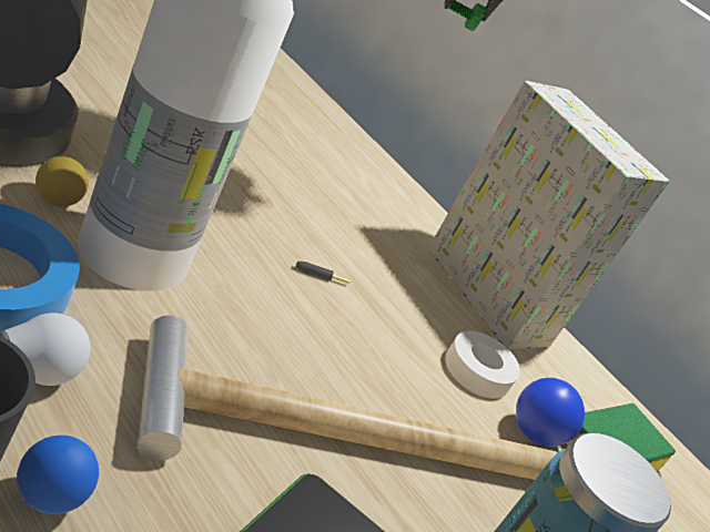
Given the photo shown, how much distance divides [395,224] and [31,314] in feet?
1.42

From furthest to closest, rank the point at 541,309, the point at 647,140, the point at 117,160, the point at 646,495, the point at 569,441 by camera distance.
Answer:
the point at 647,140 > the point at 541,309 > the point at 569,441 > the point at 117,160 > the point at 646,495

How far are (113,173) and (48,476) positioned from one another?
240mm

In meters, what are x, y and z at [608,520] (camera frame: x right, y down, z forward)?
(0.146, 0.147, 0.505)

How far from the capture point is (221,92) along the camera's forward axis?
1.940 feet

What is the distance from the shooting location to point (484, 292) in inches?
33.62

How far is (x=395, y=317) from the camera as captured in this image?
796 millimetres

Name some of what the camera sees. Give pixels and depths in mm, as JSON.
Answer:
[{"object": "plug", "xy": [320, 272], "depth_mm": 789}, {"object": "ball", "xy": [61, 181], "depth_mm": 695}]

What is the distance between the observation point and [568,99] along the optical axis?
82.7cm

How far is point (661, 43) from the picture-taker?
3.051 ft

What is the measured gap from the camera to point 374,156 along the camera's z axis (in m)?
1.04

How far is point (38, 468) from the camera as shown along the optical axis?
18.81 inches

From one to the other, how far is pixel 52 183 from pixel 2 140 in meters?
0.06

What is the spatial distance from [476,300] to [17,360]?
510 mm

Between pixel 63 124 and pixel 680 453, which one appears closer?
pixel 63 124

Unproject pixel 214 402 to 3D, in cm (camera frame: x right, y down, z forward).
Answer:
(-9.4, 9.2, 59.6)

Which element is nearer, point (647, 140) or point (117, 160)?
point (117, 160)

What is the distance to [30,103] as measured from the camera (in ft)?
2.42
